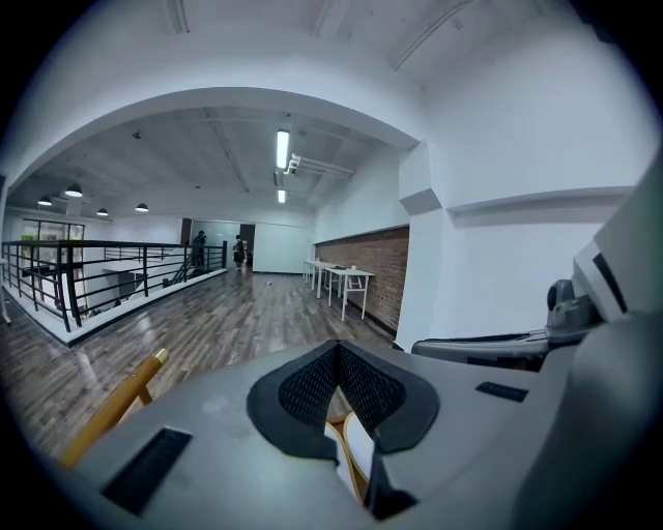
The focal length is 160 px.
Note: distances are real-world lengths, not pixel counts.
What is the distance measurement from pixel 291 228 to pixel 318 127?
3.998m

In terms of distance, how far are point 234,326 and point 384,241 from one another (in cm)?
238.0

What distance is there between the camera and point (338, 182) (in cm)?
391.4

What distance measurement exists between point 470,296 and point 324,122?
2.978 meters

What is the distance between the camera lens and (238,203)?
501.0cm

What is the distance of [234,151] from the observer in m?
2.868

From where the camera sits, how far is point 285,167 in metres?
2.960

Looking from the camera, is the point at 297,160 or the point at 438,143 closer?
the point at 438,143

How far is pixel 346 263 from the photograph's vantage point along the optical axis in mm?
3459

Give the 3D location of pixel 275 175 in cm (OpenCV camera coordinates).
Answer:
(-145.1, -215.8, 331.5)

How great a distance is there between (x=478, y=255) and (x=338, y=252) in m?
3.174

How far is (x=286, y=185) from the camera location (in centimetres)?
386.4

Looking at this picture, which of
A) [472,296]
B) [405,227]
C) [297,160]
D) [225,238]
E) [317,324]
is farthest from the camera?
[225,238]

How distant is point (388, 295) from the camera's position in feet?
6.833

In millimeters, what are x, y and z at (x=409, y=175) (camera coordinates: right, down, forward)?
(706, -864, 1302)

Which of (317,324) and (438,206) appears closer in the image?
(438,206)

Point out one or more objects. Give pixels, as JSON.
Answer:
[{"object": "white slipper", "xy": [350, 442]}]

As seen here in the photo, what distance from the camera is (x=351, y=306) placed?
302.3 centimetres
